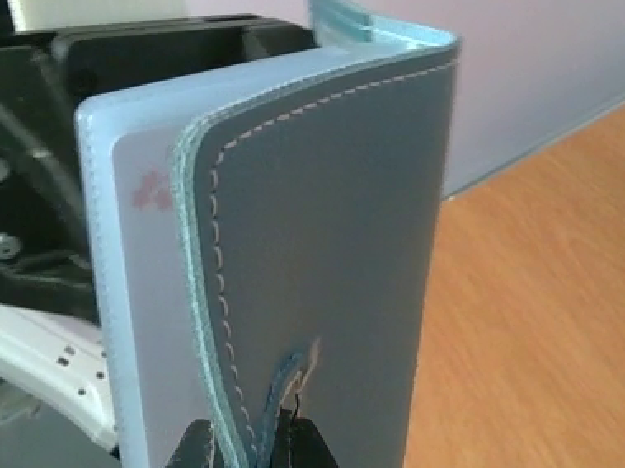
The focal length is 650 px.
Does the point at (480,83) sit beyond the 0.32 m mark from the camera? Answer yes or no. yes
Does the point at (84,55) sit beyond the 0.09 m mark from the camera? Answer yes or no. yes
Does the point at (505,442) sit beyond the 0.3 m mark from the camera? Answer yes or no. yes
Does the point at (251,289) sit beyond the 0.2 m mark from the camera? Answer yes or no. no
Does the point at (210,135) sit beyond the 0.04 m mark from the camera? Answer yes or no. yes
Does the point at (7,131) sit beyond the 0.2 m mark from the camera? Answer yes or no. no
